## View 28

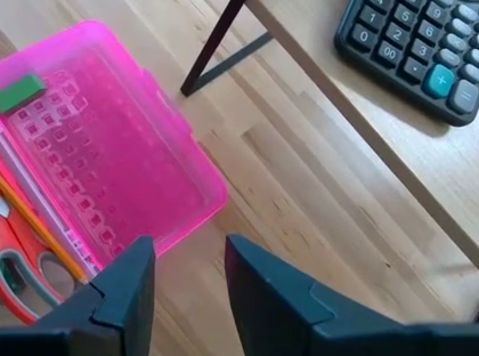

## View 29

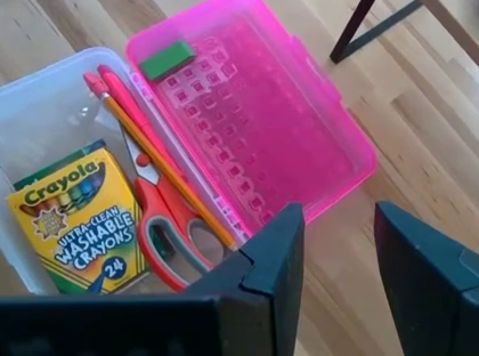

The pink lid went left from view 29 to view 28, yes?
Yes
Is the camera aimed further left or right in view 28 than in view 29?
Right
